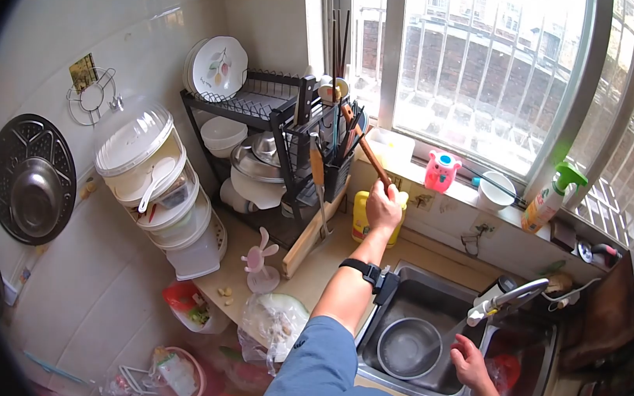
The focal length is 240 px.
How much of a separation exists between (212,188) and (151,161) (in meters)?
0.353

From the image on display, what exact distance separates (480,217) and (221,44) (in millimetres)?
881

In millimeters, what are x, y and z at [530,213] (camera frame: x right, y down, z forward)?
(549, 53, 439)

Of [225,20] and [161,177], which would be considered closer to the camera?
[161,177]

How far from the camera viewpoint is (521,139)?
2.570 feet

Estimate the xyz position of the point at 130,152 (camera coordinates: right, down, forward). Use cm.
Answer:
(-42.1, -9.1, 41.1)

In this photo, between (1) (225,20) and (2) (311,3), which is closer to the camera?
(2) (311,3)

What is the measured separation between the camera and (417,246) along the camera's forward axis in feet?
2.426

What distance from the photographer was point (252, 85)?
0.627 m

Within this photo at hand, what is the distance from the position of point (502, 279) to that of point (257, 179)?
677mm

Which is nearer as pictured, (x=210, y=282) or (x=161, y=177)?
(x=161, y=177)

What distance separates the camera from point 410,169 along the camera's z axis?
63.4cm

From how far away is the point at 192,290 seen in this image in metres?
0.827

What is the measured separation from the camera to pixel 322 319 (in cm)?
33.6

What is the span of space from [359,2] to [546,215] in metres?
1.182

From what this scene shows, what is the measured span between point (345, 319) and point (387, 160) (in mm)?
459

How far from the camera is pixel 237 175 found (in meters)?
0.639

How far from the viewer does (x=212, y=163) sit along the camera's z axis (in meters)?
0.822

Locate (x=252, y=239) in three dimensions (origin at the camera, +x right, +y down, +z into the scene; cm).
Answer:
(-23.4, 15.3, 84.7)

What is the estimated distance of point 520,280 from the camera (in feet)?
1.895

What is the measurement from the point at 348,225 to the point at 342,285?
0.452m
